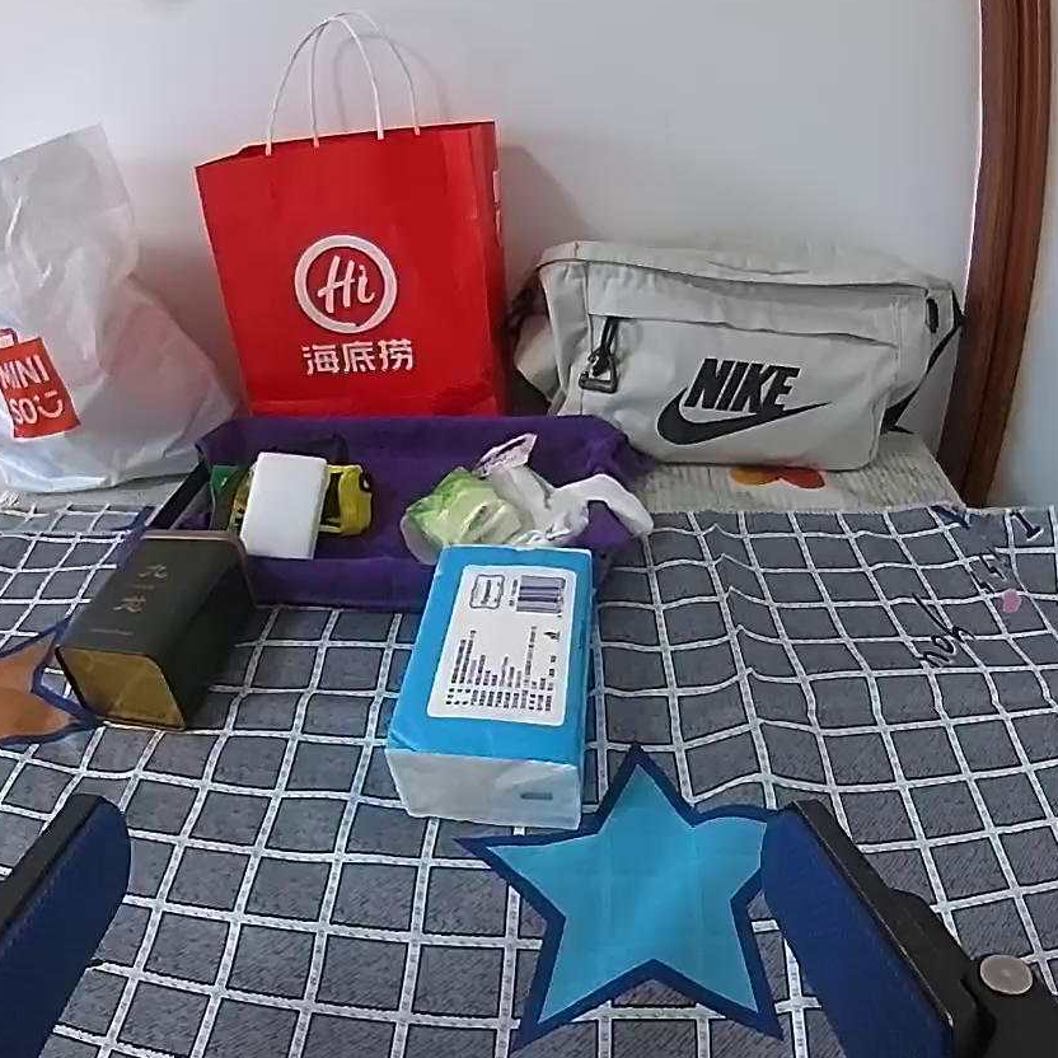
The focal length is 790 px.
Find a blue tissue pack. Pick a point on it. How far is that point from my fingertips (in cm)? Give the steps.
Where the fingertips would meet: at (454, 799), depth ≈ 12.9 cm
Blue tissue pack: at (491, 714), depth ≈ 36.1 cm
Ahead = object depth − fingertip depth = 36.1 − 12.9 = 23.2 cm
Right of the fingertips ≈ 1.9 cm
Down from the fingertips ≈ 2.4 cm
Straight-line distance = √(ahead² + right² + down²) = √(23.2² + 1.9² + 2.4²) = 23.4 cm
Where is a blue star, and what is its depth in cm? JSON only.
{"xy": [646, 892], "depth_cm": 33.2}
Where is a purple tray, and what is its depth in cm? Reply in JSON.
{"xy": [370, 570], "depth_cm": 49.4}
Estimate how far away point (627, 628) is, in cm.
48.4
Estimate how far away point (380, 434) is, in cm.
66.5
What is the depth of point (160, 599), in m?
0.443
